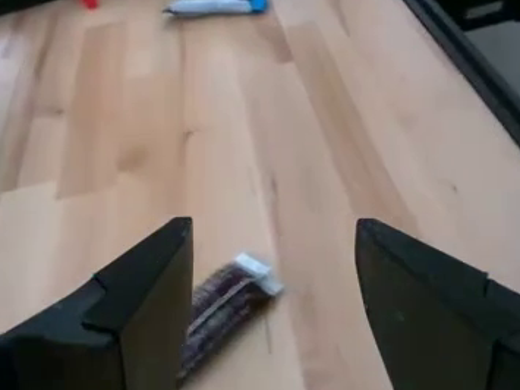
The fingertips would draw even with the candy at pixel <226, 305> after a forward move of 86mm.
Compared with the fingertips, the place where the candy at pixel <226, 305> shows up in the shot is lower.
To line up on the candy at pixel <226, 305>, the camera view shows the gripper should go down.
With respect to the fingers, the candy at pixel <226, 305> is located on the left.
